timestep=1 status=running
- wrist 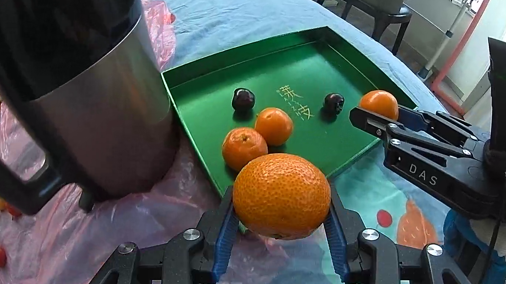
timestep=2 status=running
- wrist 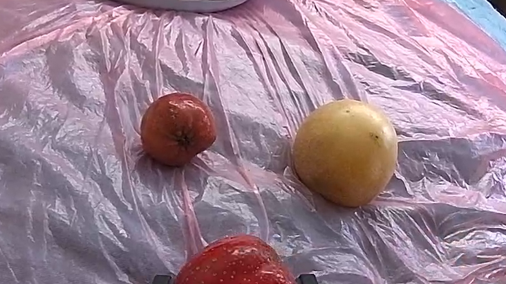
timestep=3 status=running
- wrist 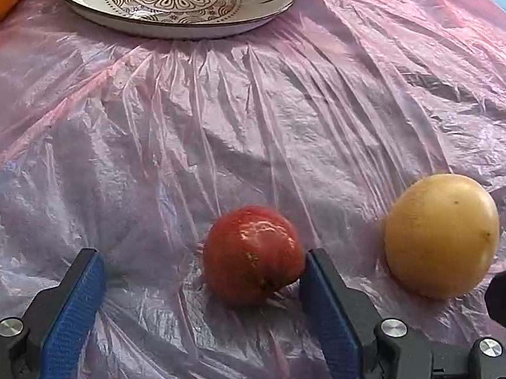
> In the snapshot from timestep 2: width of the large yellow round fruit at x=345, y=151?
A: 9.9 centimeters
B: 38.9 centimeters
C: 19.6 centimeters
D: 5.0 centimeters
D
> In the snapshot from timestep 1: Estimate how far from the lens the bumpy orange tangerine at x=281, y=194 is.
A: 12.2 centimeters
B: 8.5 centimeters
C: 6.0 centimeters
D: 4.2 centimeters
B
